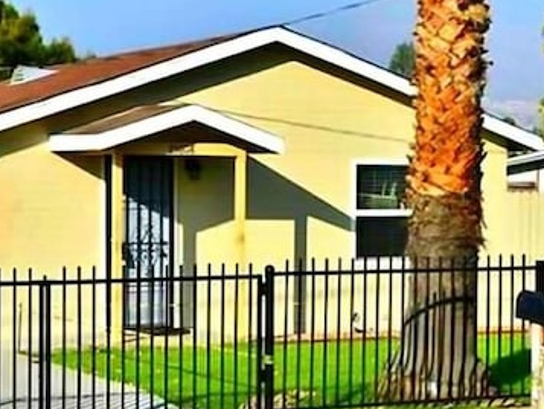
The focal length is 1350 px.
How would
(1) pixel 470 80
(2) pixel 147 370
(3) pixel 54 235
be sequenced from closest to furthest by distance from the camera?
(1) pixel 470 80 < (2) pixel 147 370 < (3) pixel 54 235

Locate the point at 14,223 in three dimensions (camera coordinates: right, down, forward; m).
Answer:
(-2.96, 0.22, 15.51)

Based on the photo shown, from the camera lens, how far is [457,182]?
36.8 ft

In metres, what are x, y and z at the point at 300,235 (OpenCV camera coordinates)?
(0.37, 0.40, 17.14)

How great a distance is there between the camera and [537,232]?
18.9 meters

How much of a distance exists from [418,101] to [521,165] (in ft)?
49.4

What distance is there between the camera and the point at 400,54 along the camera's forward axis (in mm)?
35327

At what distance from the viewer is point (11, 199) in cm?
1549

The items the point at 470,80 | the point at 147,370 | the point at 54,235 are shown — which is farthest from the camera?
the point at 54,235

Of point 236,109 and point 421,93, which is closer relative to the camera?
point 421,93

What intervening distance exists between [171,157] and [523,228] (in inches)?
212

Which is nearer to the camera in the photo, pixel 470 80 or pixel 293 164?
pixel 470 80

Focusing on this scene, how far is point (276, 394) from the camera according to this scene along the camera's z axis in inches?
447

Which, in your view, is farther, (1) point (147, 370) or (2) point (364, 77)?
(2) point (364, 77)

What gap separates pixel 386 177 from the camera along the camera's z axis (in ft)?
58.2

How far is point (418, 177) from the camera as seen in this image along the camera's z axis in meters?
11.4

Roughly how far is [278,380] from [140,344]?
11.0ft

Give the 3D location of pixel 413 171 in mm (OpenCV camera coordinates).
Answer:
(1205, -278, 11501)

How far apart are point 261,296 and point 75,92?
612 centimetres

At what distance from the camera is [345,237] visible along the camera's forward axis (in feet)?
56.9

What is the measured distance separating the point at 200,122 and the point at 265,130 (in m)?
1.56

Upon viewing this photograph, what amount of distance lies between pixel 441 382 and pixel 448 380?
71 millimetres

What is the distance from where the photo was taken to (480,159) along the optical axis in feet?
37.4
